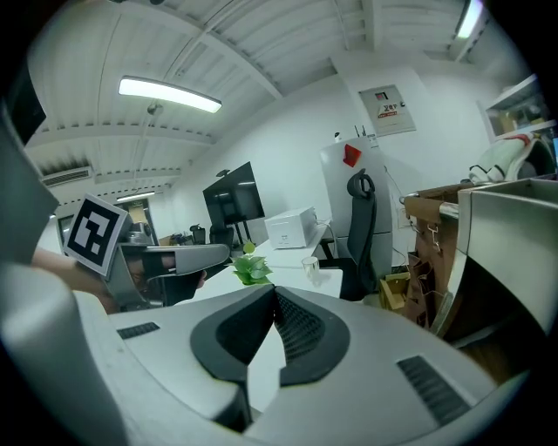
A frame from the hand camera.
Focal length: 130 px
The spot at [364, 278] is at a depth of 26in.
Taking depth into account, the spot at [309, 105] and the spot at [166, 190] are 214in apart.
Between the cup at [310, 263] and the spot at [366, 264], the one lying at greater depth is the spot at [366, 264].
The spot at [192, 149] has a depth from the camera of 103in.
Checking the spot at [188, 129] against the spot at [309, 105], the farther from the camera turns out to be the spot at [188, 129].
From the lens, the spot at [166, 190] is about 163in away.
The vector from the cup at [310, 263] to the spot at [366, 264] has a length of 17in.
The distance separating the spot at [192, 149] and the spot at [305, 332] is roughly 146in.
